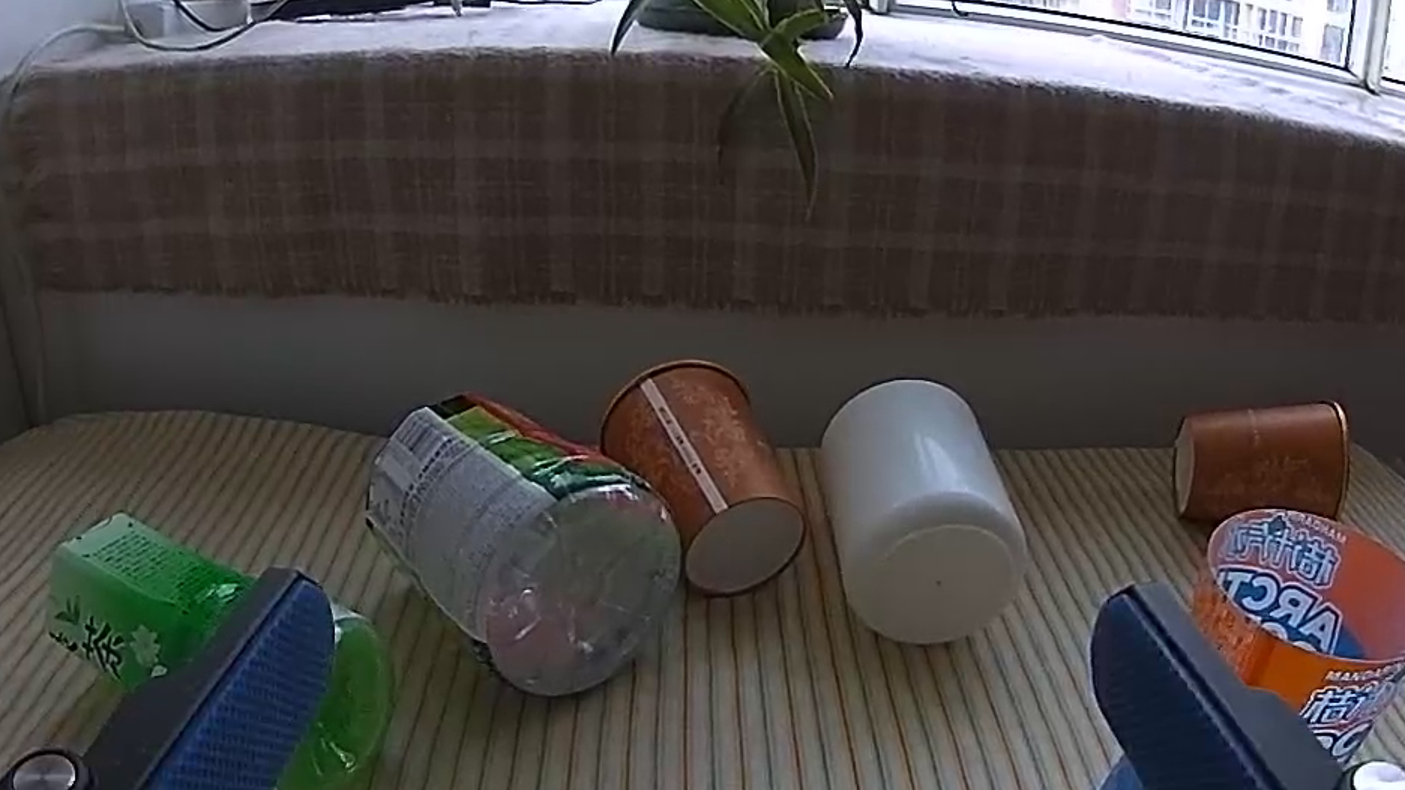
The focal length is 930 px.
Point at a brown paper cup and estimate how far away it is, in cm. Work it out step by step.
Position in the image: (680, 427)
Opposite edges: (645, 373), (773, 574)
Span in pixels = sqrt((773 - 645)^2 + (574 - 373)^2) = 238 px
True span: about 9.8 cm
Distance from the camera = focal length * true span / span in pixels = 930 * 9.8 / 238 = 38.3 cm
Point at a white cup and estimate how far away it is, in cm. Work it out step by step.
Position in the image: (929, 542)
Opposite edges: (832, 533), (1005, 489)
Span in pixels = sqrt((1005 - 832)^2 + (533 - 489)^2) = 179 px
True span: about 6.5 cm
Distance from the camera = focal length * true span / span in pixels = 930 * 6.5 / 179 = 33.8 cm
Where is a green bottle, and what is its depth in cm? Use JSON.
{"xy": [138, 597], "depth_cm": 23.8}
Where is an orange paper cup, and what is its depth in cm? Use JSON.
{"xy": [1314, 610], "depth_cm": 19.7}
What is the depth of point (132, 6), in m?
0.54
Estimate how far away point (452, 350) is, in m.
0.48
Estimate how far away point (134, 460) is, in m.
0.40
